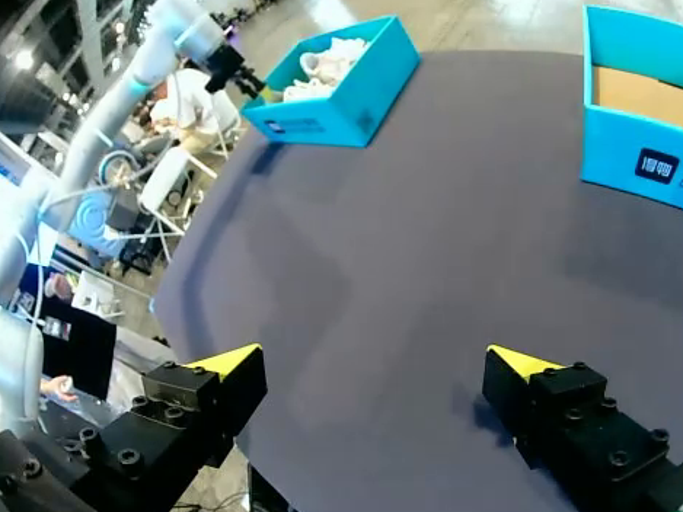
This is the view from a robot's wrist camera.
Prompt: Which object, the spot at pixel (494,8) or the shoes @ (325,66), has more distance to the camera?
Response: the spot at pixel (494,8)

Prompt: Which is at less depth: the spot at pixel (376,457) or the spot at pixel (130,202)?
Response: the spot at pixel (376,457)

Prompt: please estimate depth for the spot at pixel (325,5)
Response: approximately 3.82 m

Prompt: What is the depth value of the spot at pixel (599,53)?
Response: approximately 0.31 m

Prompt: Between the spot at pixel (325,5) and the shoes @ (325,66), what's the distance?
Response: approximately 4.85 m

